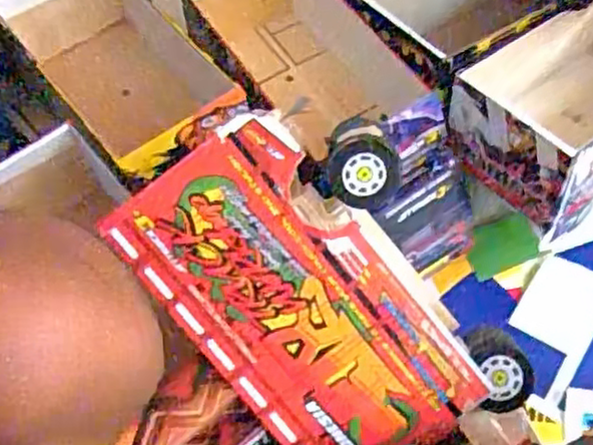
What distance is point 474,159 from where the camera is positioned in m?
0.605

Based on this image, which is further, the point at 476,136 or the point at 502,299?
the point at 502,299

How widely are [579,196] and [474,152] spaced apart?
3.80 inches

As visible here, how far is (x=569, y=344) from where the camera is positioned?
63.5 centimetres

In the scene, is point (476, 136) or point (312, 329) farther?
point (476, 136)

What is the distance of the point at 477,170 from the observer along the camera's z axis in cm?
60.8

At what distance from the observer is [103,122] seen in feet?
2.562

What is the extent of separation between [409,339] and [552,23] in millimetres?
335

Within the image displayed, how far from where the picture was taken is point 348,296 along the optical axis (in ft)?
1.533

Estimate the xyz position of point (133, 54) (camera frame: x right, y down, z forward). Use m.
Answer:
(-0.174, -0.182, 0.765)

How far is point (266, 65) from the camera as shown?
0.775 meters

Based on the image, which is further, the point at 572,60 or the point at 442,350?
the point at 572,60

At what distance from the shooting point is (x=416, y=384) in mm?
476

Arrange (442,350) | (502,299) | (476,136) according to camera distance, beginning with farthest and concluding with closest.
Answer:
(502,299) > (476,136) > (442,350)

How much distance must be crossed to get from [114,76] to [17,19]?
0.113 metres

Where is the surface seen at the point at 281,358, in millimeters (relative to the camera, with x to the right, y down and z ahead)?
(-9, 90, 478)

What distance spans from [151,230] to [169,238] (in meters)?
0.013

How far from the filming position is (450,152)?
1.998 feet

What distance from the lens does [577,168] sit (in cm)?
54.1

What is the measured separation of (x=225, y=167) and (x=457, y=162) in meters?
0.247

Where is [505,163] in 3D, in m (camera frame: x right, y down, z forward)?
(0.178, -0.050, 0.586)

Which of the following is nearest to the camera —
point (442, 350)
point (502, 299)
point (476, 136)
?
point (442, 350)

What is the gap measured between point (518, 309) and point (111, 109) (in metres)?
0.471
